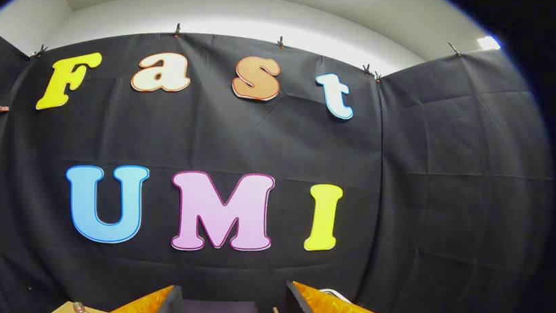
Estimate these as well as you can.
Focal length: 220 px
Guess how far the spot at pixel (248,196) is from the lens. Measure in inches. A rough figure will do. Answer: 30 inches.
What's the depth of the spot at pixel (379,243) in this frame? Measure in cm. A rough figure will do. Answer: The spot at pixel (379,243) sits about 91 centimetres away.
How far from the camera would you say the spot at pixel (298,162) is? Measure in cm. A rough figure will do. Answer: It's about 89 centimetres away.
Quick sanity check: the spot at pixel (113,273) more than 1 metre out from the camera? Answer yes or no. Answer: no
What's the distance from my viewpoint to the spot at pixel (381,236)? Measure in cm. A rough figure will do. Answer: It's about 92 centimetres away.
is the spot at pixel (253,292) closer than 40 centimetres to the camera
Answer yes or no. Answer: no
